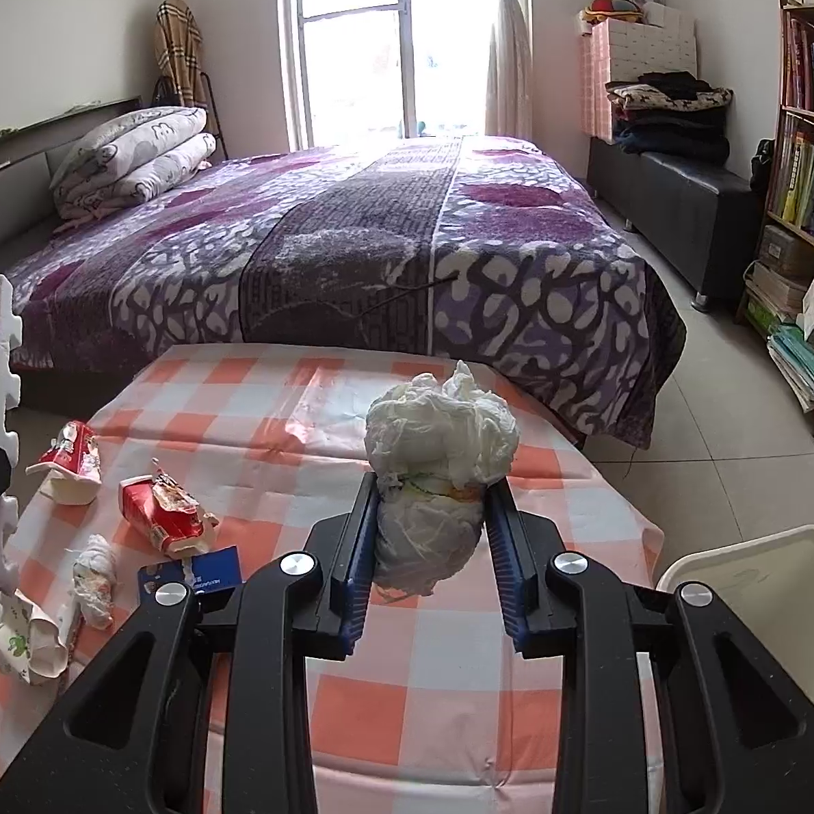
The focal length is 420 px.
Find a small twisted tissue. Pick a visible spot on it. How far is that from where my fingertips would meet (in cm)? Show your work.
Where the fingertips would meet: at (440, 498), depth ~ 12.9 cm
Small twisted tissue: at (438, 446), depth ~ 10.5 cm
Forward = object depth - fingertip depth = 10.5 - 12.9 = -2.4 cm
Right of the fingertips ~ -0.1 cm
Down from the fingertips ~ -2.0 cm
Total distance = sqrt(forward**2 + right**2 + down**2) = sqrt((-2.4)**2 + (-0.1)**2 + (-2.0)**2) = 3.1 cm
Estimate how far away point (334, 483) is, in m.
0.336
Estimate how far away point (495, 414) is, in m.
0.108
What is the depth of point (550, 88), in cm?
187.3
